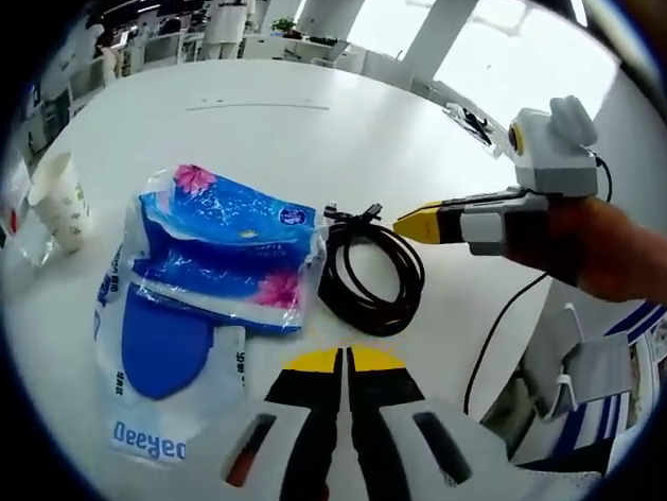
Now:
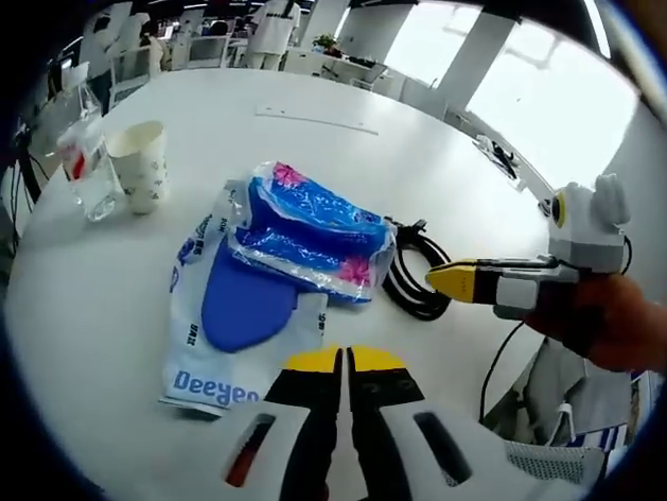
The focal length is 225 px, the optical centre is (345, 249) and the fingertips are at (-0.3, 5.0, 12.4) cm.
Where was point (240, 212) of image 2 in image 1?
[137, 239]
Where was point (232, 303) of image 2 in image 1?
[146, 346]
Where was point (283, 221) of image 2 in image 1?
[181, 242]
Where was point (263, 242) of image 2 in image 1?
[163, 272]
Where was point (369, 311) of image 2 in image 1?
[307, 337]
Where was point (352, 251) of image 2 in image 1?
[273, 265]
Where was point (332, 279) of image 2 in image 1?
[248, 307]
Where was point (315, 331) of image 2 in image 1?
[234, 374]
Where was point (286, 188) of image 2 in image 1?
[193, 195]
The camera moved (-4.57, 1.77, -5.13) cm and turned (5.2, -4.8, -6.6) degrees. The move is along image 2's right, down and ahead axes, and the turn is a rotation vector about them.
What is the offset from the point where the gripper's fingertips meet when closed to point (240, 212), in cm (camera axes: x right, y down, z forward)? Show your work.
In image 1: (137, 239)
Lens distortion: too large to triangulate
Depth ≈ 16.1 cm
Right of the camera ≈ -8.3 cm
Down from the camera ≈ -2.9 cm
Offset = (right, down, depth) - fingertips = (-8.3, -2.9, 16.1) - (-0.3, 5.0, 12.4) = (-8.0, -7.9, 3.7) cm
If I closed now, would that point be between the fingertips? no
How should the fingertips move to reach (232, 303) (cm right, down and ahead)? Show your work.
In image 1: (146, 346)
Lens distortion: too large to triangulate
Depth ≈ 14.8 cm
Right of the camera ≈ -8.3 cm
Down from the camera ≈ 4.0 cm
Offset = (right, down, depth) - fingertips = (-8.3, 4.0, 14.8) - (-0.3, 5.0, 12.4) = (-8.0, -1.0, 2.4) cm
If I closed now, would that point be between the fingertips? no
